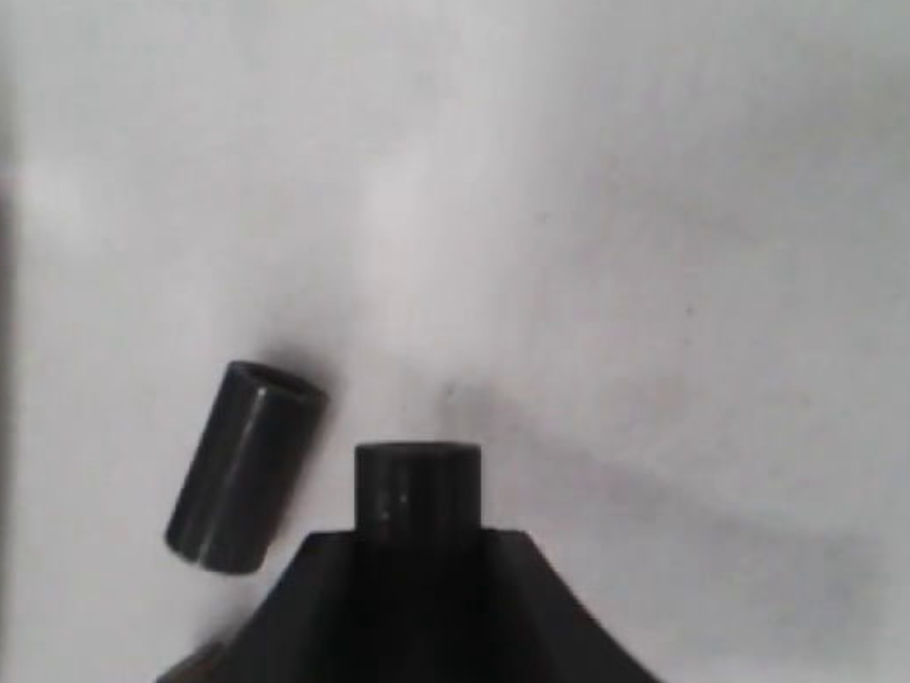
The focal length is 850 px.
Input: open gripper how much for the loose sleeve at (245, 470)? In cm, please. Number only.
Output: 1.7
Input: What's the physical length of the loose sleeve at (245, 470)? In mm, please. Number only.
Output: 34
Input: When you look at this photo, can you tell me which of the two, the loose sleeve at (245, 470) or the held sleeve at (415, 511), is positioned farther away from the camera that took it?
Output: loose sleeve
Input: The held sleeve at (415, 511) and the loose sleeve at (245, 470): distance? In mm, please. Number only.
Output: 36
